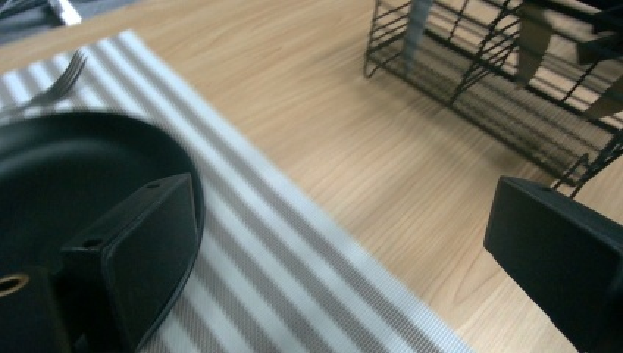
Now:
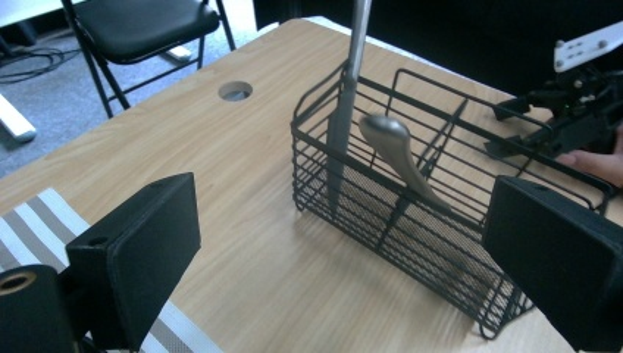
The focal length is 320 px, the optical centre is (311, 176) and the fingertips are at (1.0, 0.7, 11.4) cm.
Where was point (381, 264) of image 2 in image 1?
[450, 129]
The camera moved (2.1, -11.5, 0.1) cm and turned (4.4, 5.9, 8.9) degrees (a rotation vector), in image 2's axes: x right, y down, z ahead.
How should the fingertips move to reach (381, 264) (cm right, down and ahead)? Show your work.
Match in image 1: (450, 129)
Lens distortion: small
Corrected for the turn = (450, 129) rotated by (-4.4, -5.9, -8.9) degrees = (405, 138)
Shift in y = 138 − 264 = -126 px
Pixels from centre = 138 − 176 = -38 px
Depth = (focal length × move down − pixels from centre × move ahead) ÷ shift = (320 × (-11.5) − (-38) × 0.1) ÷ (-126) = (-3680 − (-3.8)) ÷ (-126) = -3676.2 ÷ (-126) = 29.2 cm
Right of the camera = (x − centre x) × depth ÷ focal length = (381 − 311) × 29.2 ÷ 320 = 6.4 cm
Down from the camera = (y − centre y) × depth ÷ focal length = (264 − 176) × 29.2 ÷ 320 = 8.0 cm
Offset = (right, down, depth) − fingertips = (6.4, 8.0, 29.2) − (1.0, 0.7, 11.4) = (5.4, 7.3, 17.8) cm
Is that point where the fingertips would close? no
